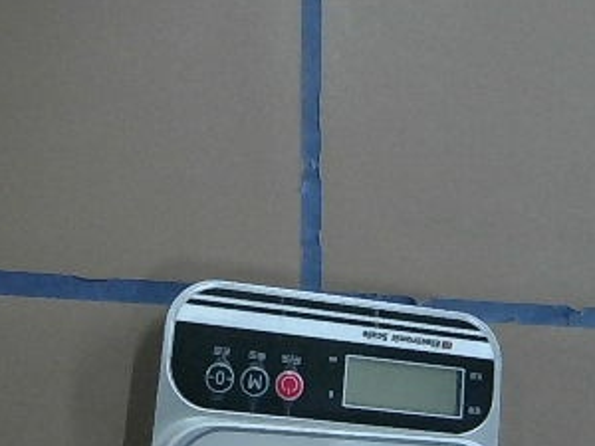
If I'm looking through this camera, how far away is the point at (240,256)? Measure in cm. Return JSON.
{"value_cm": 39.5}
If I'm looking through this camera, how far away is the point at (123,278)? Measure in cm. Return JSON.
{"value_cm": 37.7}
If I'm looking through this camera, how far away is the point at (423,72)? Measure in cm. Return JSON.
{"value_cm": 43.9}
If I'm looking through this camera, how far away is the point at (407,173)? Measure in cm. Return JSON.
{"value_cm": 42.7}
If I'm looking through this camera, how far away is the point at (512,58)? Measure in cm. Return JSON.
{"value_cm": 45.6}
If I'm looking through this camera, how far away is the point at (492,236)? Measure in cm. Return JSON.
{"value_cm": 43.7}
